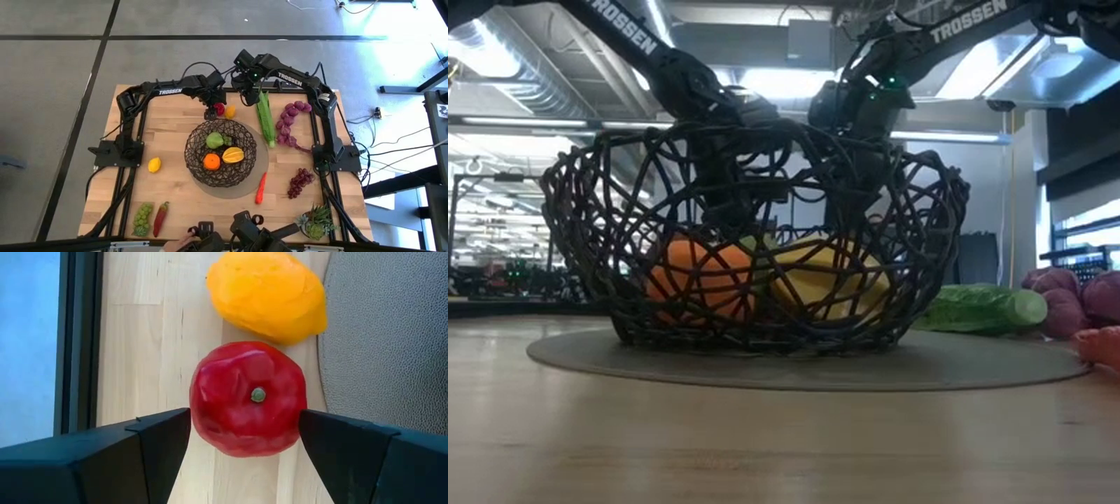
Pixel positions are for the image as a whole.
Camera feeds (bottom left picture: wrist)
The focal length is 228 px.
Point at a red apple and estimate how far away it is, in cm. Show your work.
Position in the image: (247, 399)
Edge pixels: (245, 341), (251, 456)
Size in the image = √((251 − 245)² + (456 − 341)²) = 115 px
Physical size ≈ 5.7 cm
Depth = focal length × physical size / size in the image = 228 × 5.7 / 115 = 11.3 cm
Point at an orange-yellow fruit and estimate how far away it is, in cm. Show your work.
Position in the image: (269, 294)
Edge pixels: (211, 298), (325, 298)
Size in the image = 325 − 211 = 114 px
Physical size ≈ 6.6 cm
Depth = focal length × physical size / size in the image = 228 × 6.6 / 114 = 13.2 cm
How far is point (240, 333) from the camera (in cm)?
16.8
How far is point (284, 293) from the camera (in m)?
0.125
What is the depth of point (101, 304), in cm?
18.9
